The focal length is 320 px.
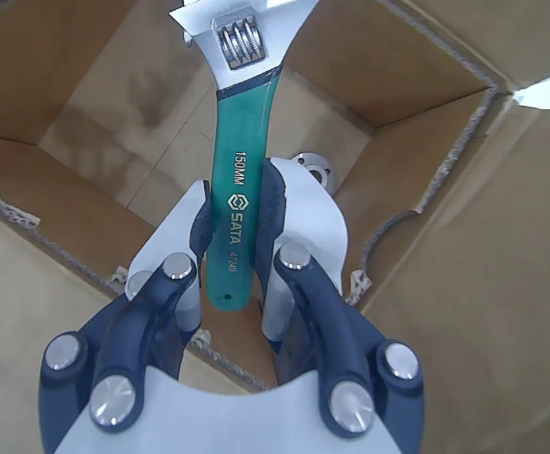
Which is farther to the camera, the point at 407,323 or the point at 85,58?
the point at 85,58

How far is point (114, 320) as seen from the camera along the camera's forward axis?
72mm

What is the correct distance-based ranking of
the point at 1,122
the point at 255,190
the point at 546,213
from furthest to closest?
the point at 1,122, the point at 546,213, the point at 255,190

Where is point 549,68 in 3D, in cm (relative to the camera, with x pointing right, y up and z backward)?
(14.0, 8.0, -15.7)

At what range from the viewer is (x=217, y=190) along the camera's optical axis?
0.116 meters

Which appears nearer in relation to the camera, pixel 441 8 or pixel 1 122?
pixel 441 8

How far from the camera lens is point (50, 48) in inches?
8.47

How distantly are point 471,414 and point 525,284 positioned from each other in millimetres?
55

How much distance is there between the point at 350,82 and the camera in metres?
0.269

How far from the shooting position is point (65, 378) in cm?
6.4

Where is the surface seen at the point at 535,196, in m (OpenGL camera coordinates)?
(0.118, 0.014, -0.149)

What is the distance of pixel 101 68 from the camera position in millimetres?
293

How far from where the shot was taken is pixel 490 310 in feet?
0.460

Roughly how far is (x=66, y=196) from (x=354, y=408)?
0.270m

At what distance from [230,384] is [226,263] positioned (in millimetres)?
98

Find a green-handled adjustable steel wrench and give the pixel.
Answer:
[251, 23]

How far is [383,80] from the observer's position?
236 mm

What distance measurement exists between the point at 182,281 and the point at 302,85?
0.299 meters
